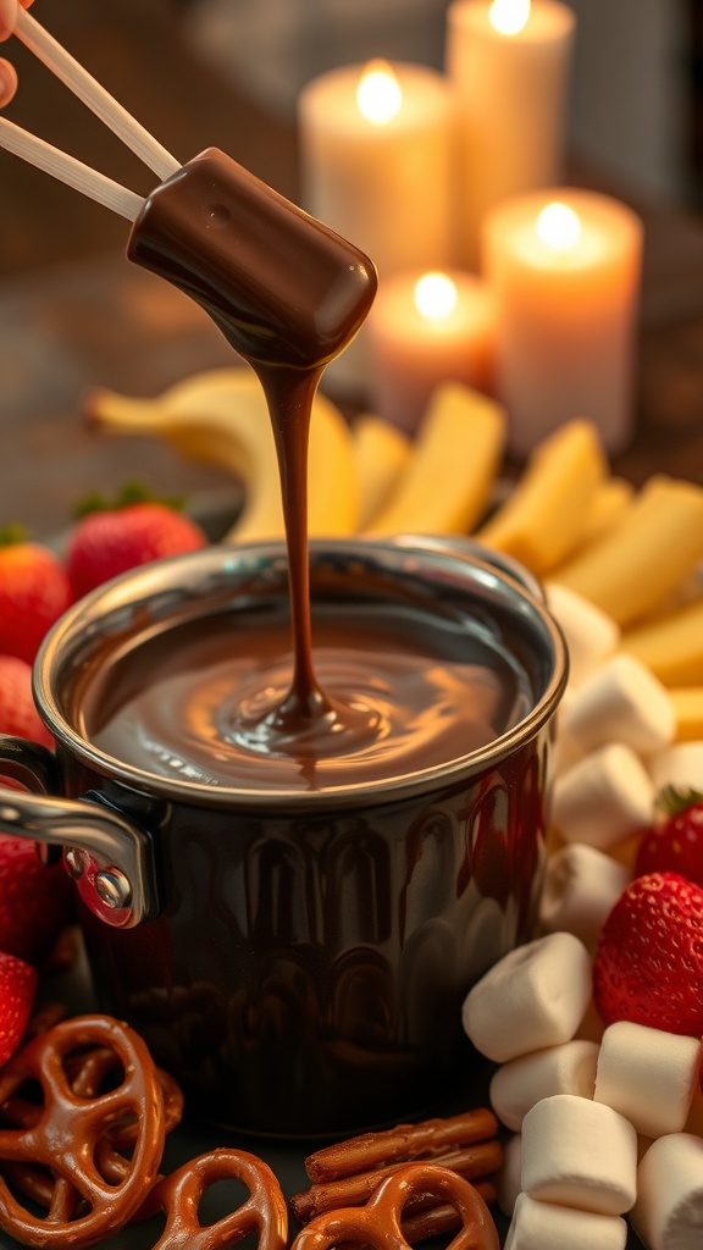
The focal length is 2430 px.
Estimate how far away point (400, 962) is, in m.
0.551
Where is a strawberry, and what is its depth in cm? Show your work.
Position in the image: (127, 540)
Opposite edges: (66, 560), (194, 521)
Size in the image = √((194 - 66)² + (560 - 521)²) = 134 px
Actual size ≈ 4.0 cm
Depth = focal length · actual size / size in the image = 2430 · 4.0 / 134 = 72.5 cm
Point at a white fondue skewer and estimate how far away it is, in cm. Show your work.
Position in the image: (94, 95)
Opposite edges: (17, 18), (173, 172)
Size in the image = √((173 - 17)² + (172 - 18)²) = 219 px
Actual size ≈ 4.8 cm
Depth = focal length · actual size / size in the image = 2430 · 4.8 / 219 = 53.3 cm
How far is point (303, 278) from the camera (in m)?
0.527
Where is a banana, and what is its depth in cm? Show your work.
Position in the image: (243, 446)
Opposite edges: (95, 391), (355, 498)
Size in the image = √((355 - 95)² + (498 - 391)²) = 281 px
Actual size ≈ 9.6 cm
Depth = focal length · actual size / size in the image = 2430 · 9.6 / 281 = 83.0 cm
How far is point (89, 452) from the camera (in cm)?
89.7
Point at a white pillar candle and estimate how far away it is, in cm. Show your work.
Position in the image: (381, 171)
Opposite edges: (363, 388), (378, 64)
Size in the image = √((378 - 363)² + (388 - 64)²) = 324 px
Actual size ≈ 12.6 cm
Depth = focal length · actual size / size in the image = 2430 · 12.6 / 324 = 94.5 cm
